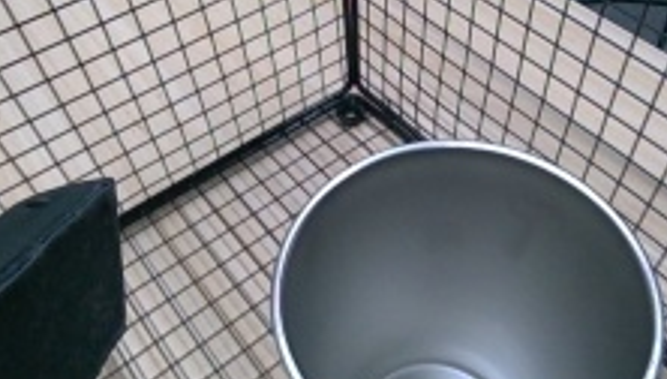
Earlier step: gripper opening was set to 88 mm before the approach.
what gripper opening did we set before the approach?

88 mm

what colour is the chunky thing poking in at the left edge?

black

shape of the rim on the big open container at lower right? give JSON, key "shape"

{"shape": "round"}

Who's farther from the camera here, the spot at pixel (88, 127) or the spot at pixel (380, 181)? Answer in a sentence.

Looking at the spot at pixel (88, 127) and the spot at pixel (380, 181), the one further back is the spot at pixel (88, 127).

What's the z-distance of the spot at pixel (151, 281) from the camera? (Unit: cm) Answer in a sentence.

From the lens, the spot at pixel (151, 281) is about 28.6 cm away.

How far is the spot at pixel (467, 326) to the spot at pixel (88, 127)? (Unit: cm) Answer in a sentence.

Between the spot at pixel (467, 326) and the spot at pixel (88, 127), the distance is 22.5 cm.

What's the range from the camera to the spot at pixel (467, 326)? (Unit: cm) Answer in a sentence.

The depth of the spot at pixel (467, 326) is 22.6 cm.

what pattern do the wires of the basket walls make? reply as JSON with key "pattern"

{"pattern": "grid"}

